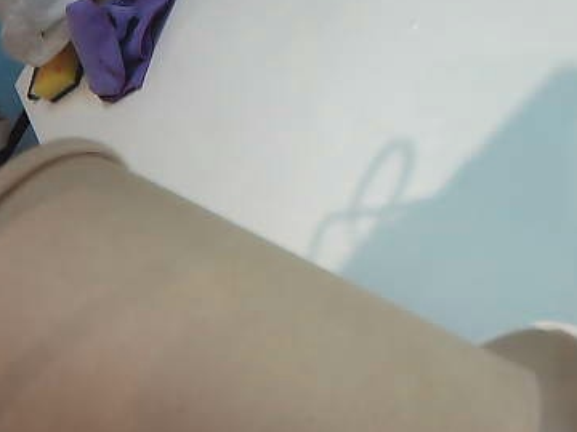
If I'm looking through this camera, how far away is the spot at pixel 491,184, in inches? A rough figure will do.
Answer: about 13 in
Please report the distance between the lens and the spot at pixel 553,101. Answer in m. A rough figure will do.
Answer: about 0.31 m
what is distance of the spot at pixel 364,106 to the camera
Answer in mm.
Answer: about 425 mm
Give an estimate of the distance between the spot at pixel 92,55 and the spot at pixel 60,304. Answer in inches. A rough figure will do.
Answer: about 26 in
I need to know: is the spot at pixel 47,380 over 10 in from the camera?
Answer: no
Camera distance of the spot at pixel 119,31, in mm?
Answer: about 741 mm
